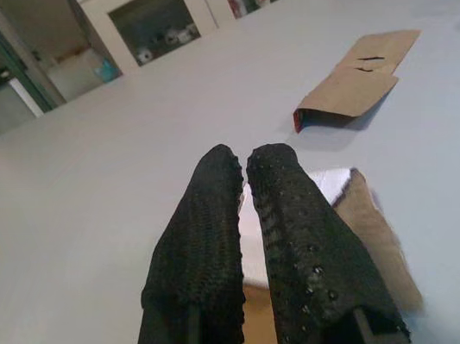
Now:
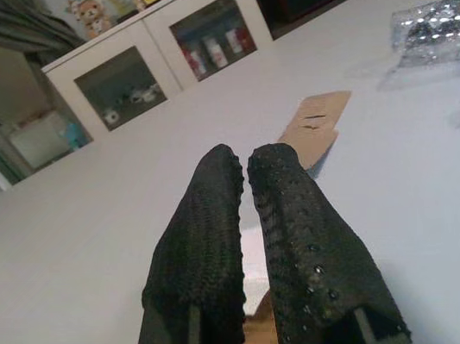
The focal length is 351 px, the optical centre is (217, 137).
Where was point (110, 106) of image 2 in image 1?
[144, 45]
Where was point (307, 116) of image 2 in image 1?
[362, 58]
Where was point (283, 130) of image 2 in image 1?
[331, 69]
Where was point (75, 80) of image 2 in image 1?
[109, 14]
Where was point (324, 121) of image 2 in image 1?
[383, 64]
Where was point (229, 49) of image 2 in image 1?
out of view
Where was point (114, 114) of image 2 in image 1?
[147, 53]
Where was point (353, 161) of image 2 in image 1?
[417, 111]
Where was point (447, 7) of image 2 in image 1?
out of view
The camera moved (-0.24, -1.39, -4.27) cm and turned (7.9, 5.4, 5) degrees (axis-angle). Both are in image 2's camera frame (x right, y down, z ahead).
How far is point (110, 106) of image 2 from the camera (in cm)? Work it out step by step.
In image 1: (144, 45)
Lens distortion: small
With the camera's turn undone = (144, 45) rotated by (-7.9, -5.4, -5) degrees = (105, 102)
Shift in x = 105 - 110 = -5 px, too small to triangulate
Depth by eye ≈ 114.1 cm
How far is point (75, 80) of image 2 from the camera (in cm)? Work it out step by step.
In image 1: (109, 14)
Lens distortion: small
With the camera's turn undone = (109, 14) rotated by (-7.9, -5.4, -5) degrees = (68, 74)
Shift in x = 68 - 75 = -7 px, too small to triangulate
Depth by eye ≈ 108.1 cm
